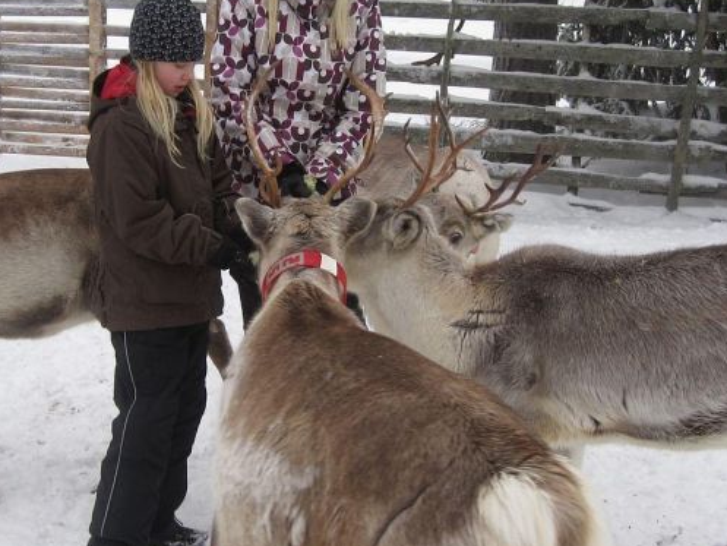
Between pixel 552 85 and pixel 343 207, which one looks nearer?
pixel 343 207

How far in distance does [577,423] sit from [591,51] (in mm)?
6583

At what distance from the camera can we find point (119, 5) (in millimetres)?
10892

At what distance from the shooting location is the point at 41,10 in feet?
37.9

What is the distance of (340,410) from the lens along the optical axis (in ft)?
8.01

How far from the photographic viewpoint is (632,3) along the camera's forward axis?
1062 centimetres

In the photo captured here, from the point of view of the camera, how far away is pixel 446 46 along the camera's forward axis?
994 cm

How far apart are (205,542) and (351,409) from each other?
6.62ft

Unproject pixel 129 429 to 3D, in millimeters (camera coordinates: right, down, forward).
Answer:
(-904, 606, 3690)

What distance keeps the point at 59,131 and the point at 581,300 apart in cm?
875

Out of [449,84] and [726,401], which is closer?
[726,401]

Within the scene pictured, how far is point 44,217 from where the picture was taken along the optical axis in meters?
4.42

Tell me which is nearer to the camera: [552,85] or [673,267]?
[673,267]

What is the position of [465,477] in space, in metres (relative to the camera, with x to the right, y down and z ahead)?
(0.22, 0.44, 2.11)

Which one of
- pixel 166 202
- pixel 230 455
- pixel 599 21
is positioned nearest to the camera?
pixel 230 455

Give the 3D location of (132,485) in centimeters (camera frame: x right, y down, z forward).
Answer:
(-89, 82, 370)

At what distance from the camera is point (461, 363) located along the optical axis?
3.86 metres

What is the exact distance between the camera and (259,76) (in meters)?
3.80

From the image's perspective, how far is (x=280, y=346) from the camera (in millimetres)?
2838

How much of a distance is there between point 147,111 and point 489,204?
7.24 ft

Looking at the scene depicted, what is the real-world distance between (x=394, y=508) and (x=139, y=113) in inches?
78.2

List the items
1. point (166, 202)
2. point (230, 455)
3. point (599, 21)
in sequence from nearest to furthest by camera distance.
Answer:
point (230, 455)
point (166, 202)
point (599, 21)

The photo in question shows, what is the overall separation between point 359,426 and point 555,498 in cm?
50
